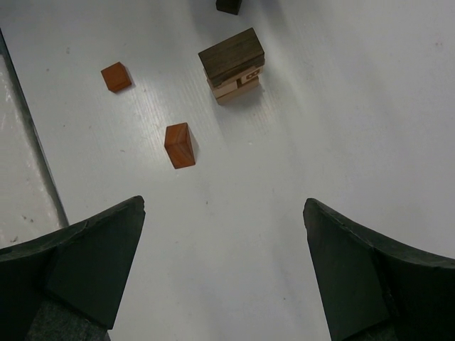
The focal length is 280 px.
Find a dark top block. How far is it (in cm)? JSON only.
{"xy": [240, 52], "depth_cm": 26.9}
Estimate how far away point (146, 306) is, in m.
0.382
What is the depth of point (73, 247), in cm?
8.5
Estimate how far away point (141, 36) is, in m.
0.386
